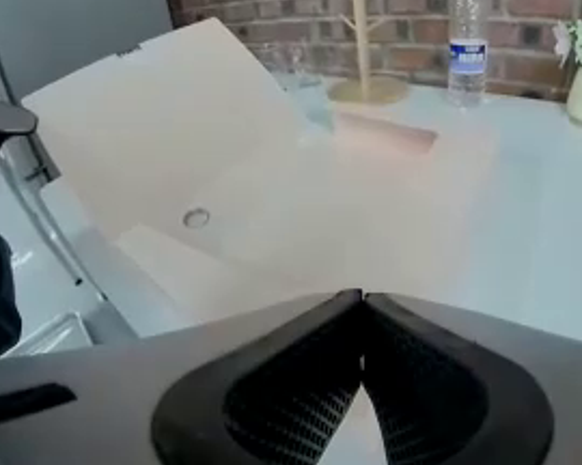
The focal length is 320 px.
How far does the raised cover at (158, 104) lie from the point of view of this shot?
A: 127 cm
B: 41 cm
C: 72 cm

B

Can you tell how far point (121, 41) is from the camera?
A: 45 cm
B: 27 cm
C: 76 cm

C

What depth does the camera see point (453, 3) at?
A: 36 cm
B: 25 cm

A

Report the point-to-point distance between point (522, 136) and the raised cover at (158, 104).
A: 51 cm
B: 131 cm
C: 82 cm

A

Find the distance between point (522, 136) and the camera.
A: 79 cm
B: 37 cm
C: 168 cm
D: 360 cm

B

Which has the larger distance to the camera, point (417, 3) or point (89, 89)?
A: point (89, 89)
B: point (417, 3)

B

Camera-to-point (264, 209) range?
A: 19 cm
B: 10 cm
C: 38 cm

C

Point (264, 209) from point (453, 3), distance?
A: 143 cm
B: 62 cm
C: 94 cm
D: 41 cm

D

